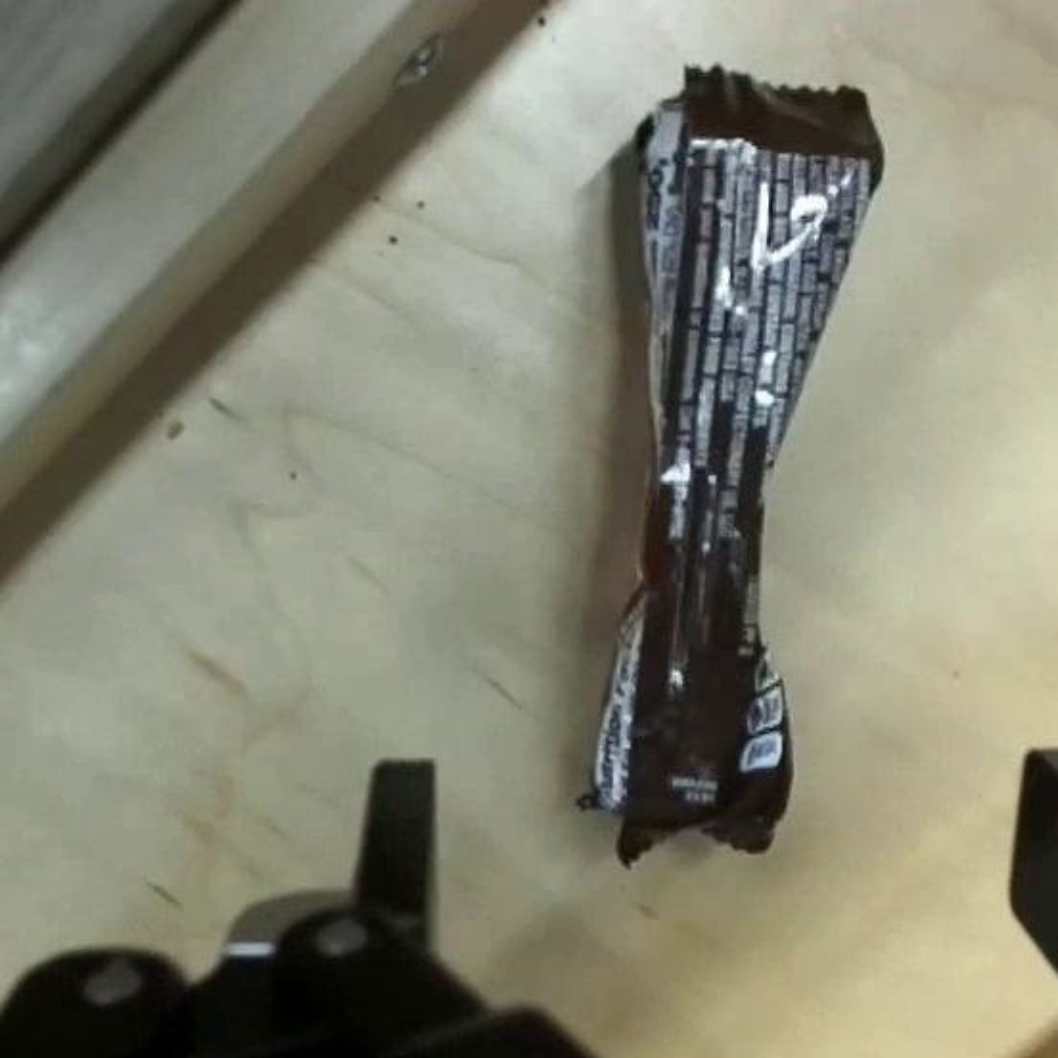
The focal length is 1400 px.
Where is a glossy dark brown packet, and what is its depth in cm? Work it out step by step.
Location: (761, 160)
Endpoints: (704, 831), (766, 86)
Span in the image = sqrt((766 - 704)^2 + (831 - 86)^2) = 748 px
Physical span ≈ 11.8 cm
Distance = focal length * physical span / span in the image = 1400 * 11.8 / 748 = 22.1 cm
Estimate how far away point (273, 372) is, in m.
0.235
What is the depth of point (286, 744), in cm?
25.6
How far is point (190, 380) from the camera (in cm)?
23.5
